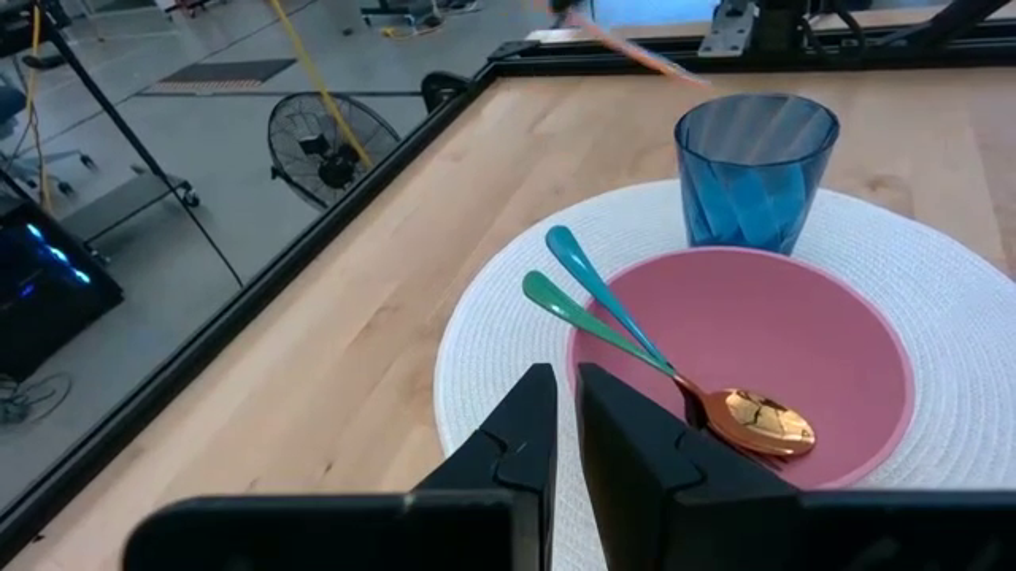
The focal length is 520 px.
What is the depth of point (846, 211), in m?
0.393
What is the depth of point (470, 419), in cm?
32.5
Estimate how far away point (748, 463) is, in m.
0.064
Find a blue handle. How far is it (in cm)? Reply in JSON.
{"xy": [562, 243], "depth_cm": 28.2}
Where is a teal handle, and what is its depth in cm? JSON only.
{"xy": [545, 294], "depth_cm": 26.6}
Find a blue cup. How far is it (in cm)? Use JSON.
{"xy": [756, 137], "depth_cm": 33.0}
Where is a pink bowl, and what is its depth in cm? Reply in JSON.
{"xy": [764, 327], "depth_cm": 28.5}
